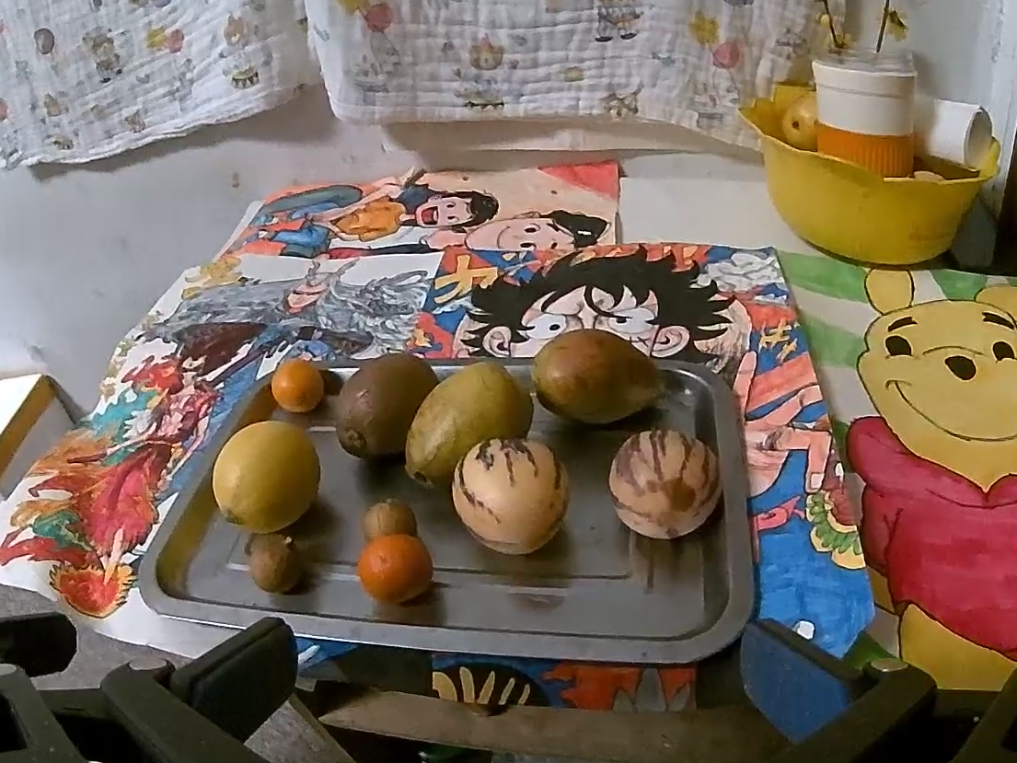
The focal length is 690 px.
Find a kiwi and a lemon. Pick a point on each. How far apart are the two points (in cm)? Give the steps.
Kiwi: at (387, 406), depth: about 36.1 cm
Lemon: at (265, 477), depth: about 32.9 cm
Gap across the image: about 6.8 cm
Depth gap = 36.1 - 32.9 = 3.2 cm
Distance = sqrt(gap across the image^2 + depth gap^2) = sqrt(6.8^2 + 3.2^2) = 7.5 cm
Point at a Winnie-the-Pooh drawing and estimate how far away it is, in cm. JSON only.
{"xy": [999, 470], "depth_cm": 32.7}
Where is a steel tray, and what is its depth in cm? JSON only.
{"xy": [604, 608], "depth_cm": 30.1}
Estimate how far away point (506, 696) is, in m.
0.28
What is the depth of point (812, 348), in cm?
41.3
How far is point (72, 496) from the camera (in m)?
0.39
